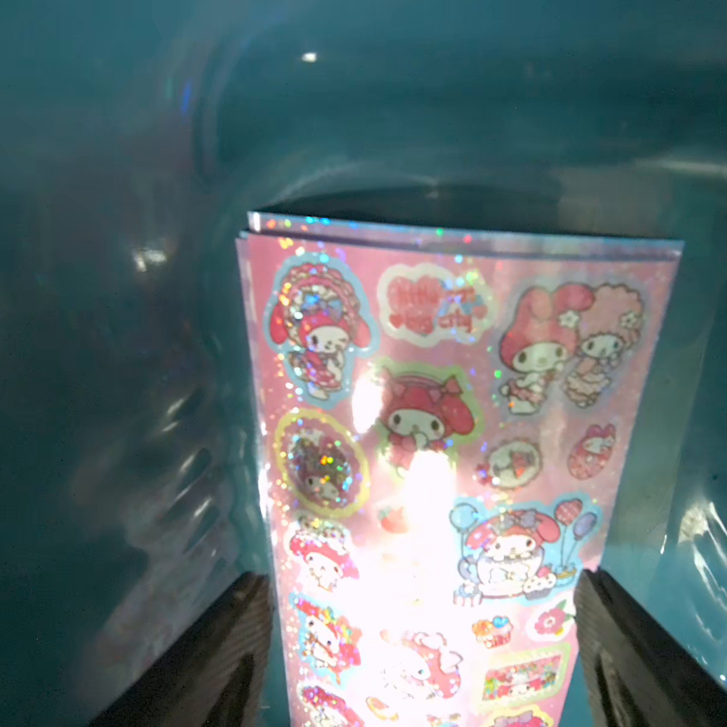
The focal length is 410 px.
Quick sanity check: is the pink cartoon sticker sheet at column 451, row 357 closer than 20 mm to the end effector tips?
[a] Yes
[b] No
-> [b] No
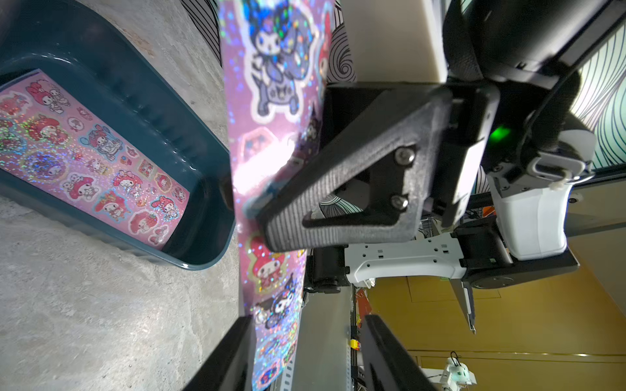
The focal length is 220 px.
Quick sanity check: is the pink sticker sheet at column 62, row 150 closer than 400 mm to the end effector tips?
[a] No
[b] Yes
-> [b] Yes
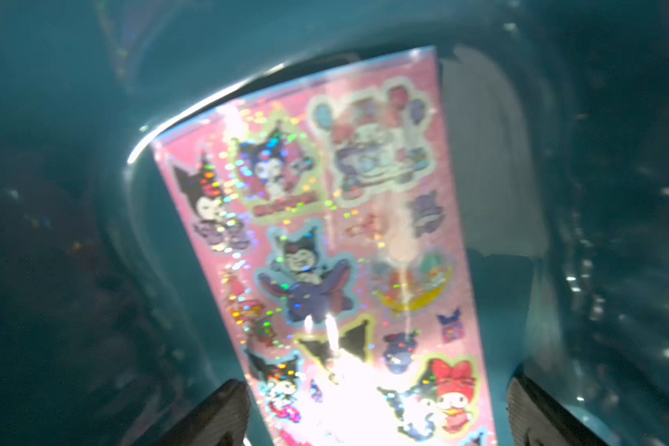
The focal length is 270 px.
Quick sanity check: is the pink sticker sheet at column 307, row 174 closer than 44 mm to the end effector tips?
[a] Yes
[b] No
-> [b] No
